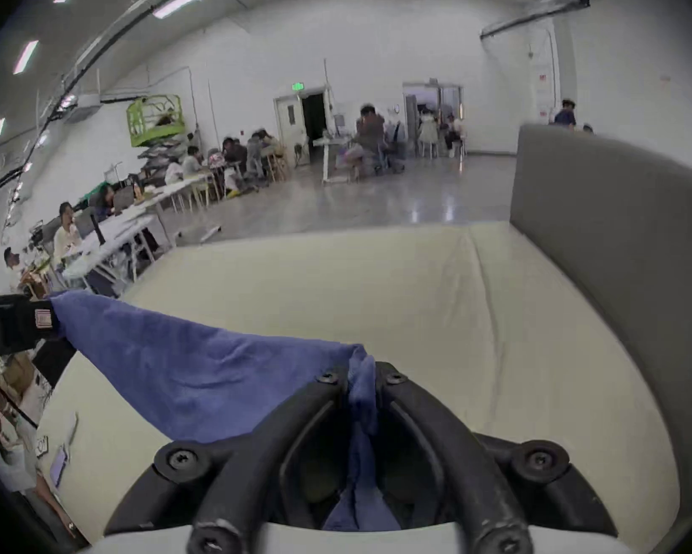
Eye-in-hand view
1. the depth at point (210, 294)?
That's 32.3 inches.
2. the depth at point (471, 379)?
That's 17.2 inches.
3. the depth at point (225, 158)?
That's 152.1 inches.
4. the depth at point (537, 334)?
That's 18.7 inches.
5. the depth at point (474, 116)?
That's 198.9 inches.
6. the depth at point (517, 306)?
That's 22.4 inches.
